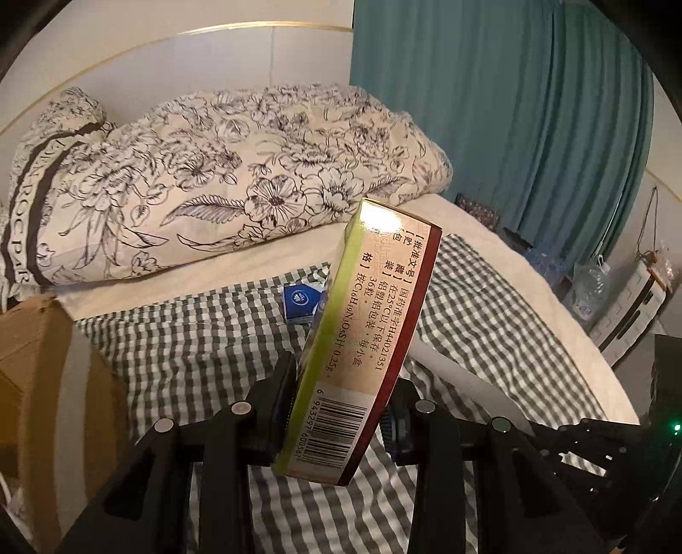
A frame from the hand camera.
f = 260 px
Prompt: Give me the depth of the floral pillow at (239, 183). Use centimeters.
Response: 37.5cm

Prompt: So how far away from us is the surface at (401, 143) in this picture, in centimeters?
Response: 53.5cm

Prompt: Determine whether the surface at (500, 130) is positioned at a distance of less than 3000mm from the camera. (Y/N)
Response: Y

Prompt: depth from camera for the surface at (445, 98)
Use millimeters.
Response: 1041mm

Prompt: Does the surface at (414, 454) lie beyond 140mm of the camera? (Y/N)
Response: N

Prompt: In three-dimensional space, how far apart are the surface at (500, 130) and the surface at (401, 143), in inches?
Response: 55.5in

